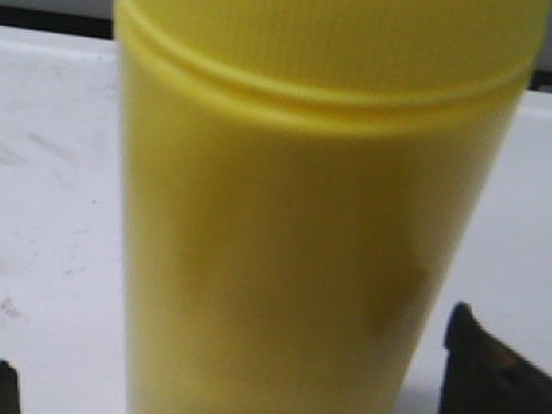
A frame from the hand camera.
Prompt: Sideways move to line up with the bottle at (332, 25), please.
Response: Right 1.1 centimeters.

